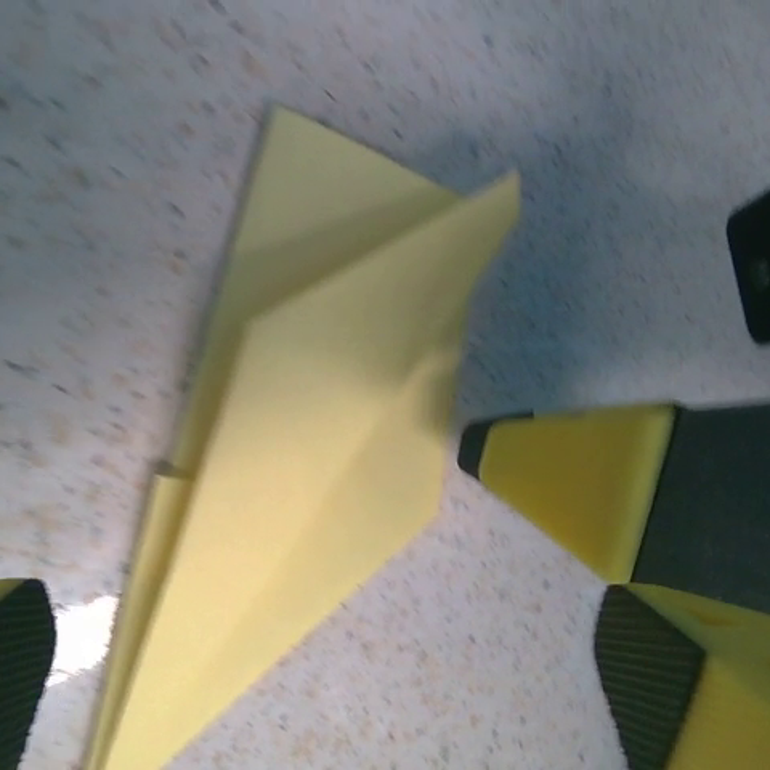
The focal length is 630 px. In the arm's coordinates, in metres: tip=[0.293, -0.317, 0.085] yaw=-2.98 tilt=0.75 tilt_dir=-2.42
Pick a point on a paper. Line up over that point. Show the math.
Paper: pixel (308, 457)
Spot straight below the gripper: (135, 500)
Gap right in the image ~ 0.049 m
Gap up in the image ~ 0.005 m
Image right, in the arm's axes = (cos(yaw), sin(yaw)) = (cos(-2.98), sin(-2.98)) = (-0.987, -0.161)
Image up, in the arm's axes = (-sin(yaw), cos(yaw)) = (0.161, -0.987)
Move = gap right * image right + gap up * image up = 0.049 * (-0.987, -0.161) + 0.005 * (0.161, -0.987) = (-0.048, -0.013) m
Goal = tip + move = (0.293, -0.317) + (-0.048, -0.013) = (0.245, -0.330) m
Length of the move = sqrt((-0.048)**2 + (-0.013)**2) = 0.050 m
Lined up to begin with (within 0.02 m)? 0.050 >= 0.02, so no
